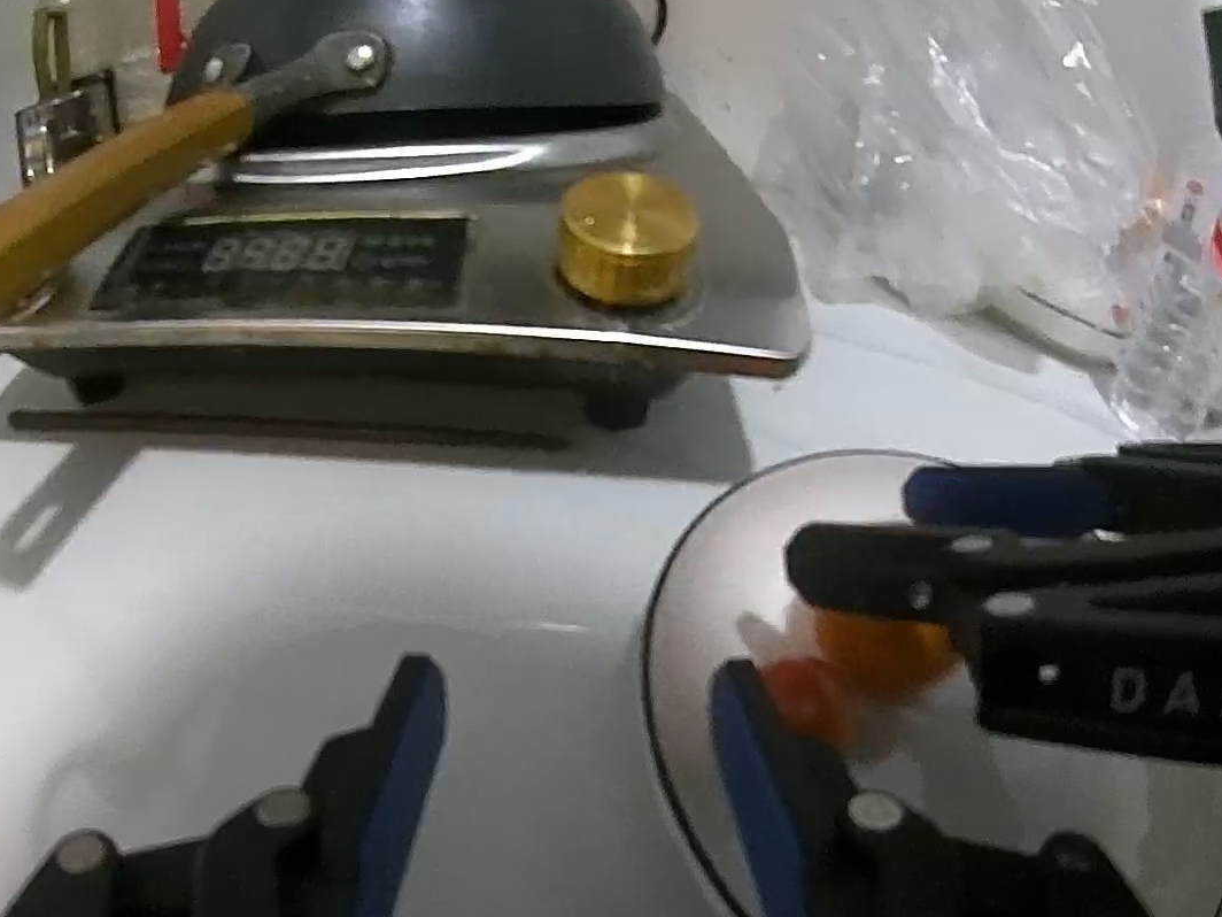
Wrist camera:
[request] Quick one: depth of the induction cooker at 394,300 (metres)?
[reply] About 0.190 metres.
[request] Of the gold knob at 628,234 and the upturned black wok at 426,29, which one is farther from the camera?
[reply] The upturned black wok.
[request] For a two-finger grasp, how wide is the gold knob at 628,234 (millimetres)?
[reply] About 36 millimetres.
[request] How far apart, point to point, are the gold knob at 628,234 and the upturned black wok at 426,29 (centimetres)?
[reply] About 17.7 centimetres.
